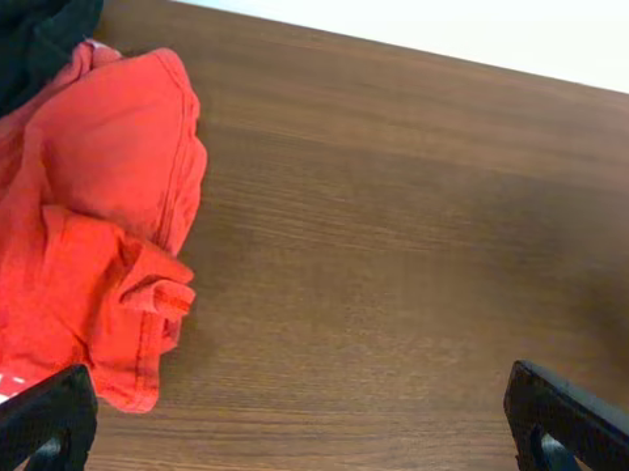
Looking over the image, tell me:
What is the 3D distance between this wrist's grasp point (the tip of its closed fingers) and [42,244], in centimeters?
23.2

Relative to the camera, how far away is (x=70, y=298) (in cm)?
25.8

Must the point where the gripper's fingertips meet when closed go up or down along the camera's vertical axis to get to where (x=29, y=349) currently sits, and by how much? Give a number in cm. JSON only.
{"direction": "down", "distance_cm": 3.6}

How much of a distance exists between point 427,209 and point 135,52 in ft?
1.045

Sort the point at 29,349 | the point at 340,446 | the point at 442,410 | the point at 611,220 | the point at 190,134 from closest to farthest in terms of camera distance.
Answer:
the point at 29,349 < the point at 340,446 < the point at 442,410 < the point at 190,134 < the point at 611,220

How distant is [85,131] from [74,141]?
1.5 centimetres

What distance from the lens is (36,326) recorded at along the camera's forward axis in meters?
0.253

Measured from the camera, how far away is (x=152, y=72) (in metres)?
0.363

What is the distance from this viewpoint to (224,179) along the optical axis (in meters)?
0.372

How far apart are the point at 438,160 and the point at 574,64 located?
224 millimetres

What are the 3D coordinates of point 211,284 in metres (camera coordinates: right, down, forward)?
(-0.082, 0.039, 0.335)

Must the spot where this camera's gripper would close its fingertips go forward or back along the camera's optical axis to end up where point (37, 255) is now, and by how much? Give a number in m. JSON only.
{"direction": "forward", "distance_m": 0.157}

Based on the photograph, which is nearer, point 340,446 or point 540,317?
point 340,446

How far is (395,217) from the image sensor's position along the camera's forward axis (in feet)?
1.285

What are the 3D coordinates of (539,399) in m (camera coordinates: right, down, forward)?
(0.044, 0.032, 0.084)

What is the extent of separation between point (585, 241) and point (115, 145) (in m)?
0.437

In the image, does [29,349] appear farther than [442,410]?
No

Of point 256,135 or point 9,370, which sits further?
point 256,135

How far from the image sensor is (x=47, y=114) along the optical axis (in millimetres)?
304

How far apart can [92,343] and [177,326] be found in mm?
62

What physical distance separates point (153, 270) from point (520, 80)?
456 millimetres

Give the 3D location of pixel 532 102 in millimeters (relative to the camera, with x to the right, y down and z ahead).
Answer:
(246, -150, 484)

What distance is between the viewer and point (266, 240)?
0.358 metres

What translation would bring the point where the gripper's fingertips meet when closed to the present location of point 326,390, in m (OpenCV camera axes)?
(0.013, 0.084, 0.226)

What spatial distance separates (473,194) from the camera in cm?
41.9

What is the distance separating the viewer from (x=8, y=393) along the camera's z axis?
260mm

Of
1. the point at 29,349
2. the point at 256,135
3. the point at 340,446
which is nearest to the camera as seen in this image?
the point at 29,349
